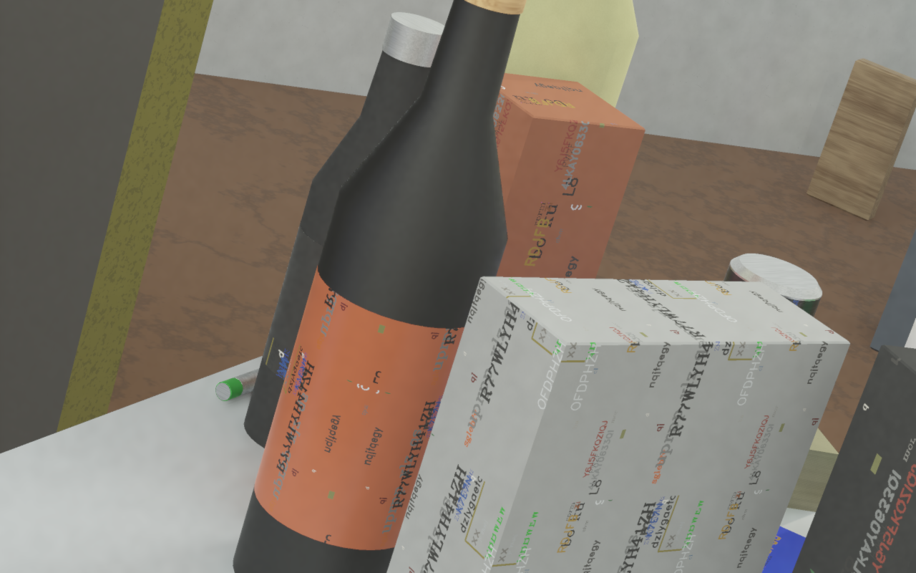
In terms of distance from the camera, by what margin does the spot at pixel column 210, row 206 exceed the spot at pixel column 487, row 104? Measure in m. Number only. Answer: 2.46
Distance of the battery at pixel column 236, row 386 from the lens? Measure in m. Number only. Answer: 1.15
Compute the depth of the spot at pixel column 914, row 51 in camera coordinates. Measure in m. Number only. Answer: 4.75
